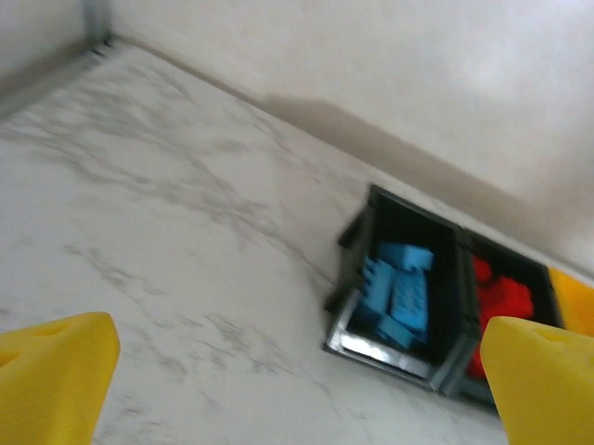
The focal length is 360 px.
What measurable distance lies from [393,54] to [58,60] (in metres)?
0.441

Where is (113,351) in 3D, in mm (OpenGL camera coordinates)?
(-47, -34, -94)

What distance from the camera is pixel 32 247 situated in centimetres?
31.4

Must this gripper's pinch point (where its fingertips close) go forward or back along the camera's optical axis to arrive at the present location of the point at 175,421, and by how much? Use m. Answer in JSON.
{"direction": "forward", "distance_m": 0.179}

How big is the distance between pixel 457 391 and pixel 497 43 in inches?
15.03

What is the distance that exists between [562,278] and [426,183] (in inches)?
8.89

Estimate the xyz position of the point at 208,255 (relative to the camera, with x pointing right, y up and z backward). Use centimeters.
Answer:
(-8.9, -3.5, -37.0)

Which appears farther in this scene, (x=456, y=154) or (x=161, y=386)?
(x=456, y=154)

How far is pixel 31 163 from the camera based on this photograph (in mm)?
361

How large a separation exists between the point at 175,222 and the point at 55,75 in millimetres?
266

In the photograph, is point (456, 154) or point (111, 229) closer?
point (111, 229)

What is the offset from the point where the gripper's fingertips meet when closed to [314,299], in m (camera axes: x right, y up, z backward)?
(0.018, -0.054, -0.288)

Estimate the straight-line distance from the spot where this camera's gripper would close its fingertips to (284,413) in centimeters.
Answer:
24.9

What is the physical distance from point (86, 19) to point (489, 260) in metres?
0.637

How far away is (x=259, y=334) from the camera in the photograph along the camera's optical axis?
1.114 ft

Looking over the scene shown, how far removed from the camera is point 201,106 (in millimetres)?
507

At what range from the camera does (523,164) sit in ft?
1.676

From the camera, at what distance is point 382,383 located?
0.354 m

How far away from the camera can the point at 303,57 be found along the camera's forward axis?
19.43 inches

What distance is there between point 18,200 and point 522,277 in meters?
0.546

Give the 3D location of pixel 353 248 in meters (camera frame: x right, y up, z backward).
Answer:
(0.060, -0.029, -0.382)

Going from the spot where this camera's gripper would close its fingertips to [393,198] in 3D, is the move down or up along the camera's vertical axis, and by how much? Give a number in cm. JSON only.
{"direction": "up", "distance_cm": 5.4}

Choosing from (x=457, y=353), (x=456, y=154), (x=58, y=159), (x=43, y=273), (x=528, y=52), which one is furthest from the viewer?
(x=456, y=154)

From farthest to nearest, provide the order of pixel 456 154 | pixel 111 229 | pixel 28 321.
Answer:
pixel 456 154
pixel 111 229
pixel 28 321

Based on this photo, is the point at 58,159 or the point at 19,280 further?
the point at 58,159

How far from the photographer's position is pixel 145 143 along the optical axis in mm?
430

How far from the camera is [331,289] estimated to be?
39.9cm
